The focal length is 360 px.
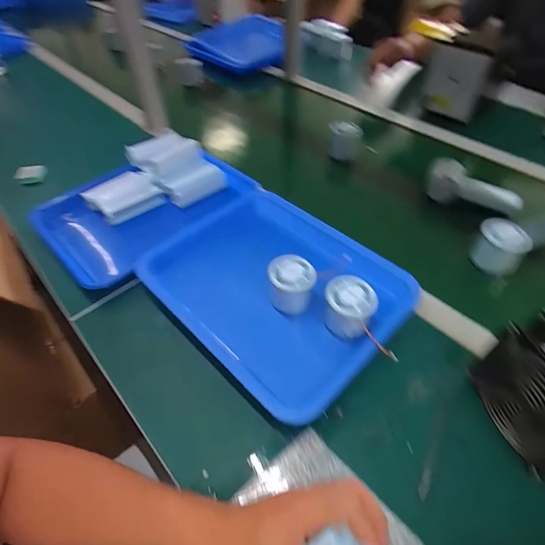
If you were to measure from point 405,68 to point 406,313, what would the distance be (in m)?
0.813

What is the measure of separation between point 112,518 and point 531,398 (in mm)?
389

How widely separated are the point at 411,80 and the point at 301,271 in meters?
0.837

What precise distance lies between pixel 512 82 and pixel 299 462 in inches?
40.45

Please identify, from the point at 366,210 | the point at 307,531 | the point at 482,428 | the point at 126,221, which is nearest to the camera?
the point at 307,531

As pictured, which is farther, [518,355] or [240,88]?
[240,88]

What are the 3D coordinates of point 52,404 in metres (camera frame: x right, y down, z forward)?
(-0.410, 0.246, 0.663)

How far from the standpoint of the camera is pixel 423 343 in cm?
44.1

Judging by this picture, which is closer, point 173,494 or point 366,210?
point 173,494

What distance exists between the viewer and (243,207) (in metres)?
0.584

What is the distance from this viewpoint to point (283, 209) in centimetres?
56.6

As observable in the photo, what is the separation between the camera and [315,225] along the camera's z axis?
54.9cm

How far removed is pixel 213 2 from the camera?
4.572 feet

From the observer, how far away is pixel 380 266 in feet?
1.658

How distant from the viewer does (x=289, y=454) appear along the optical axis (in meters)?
0.369

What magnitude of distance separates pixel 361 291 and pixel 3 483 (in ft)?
1.317

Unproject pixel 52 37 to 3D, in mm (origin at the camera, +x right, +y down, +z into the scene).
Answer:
(-1050, -1119, 1694)

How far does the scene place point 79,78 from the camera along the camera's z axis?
3.564ft

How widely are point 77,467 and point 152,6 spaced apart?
67.83 inches

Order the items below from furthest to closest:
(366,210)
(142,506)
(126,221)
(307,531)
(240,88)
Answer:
1. (240,88)
2. (366,210)
3. (126,221)
4. (142,506)
5. (307,531)

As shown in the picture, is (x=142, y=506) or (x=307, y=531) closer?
(x=307, y=531)

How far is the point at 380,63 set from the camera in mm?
934

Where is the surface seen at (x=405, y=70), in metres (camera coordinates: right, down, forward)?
(0.361, -0.548, 0.965)
